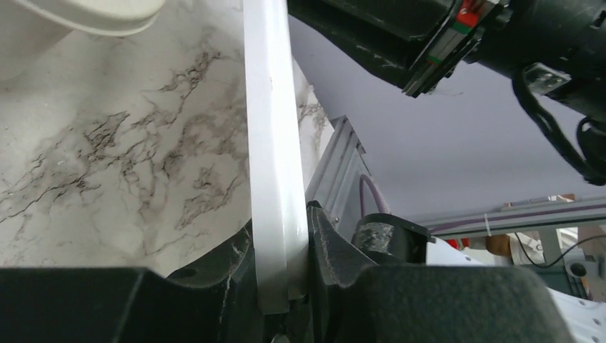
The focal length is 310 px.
What's the camera depth reading for the point at column 88, row 105 (millimetres)? It's roughly 219mm from the lens.
From the camera's point of view, which is nearer: the point at column 392, row 91 or the point at column 288, row 253? The point at column 288, row 253 is closer.
how far apart the point at column 476, row 165 and the point at column 288, row 253
Give it in millimetres. Just about 545mm.
how far past the point at column 359, row 252 is the point at column 281, row 92, depth-wise
Give it in millimetres. About 39mm further away.
Find the distance between the point at column 476, row 165 and the camera. Give it in millimetres. It's 550mm away.
Camera distance of the point at column 93, row 262 (millimetres)? The point at column 93, row 262 sits about 202mm away.
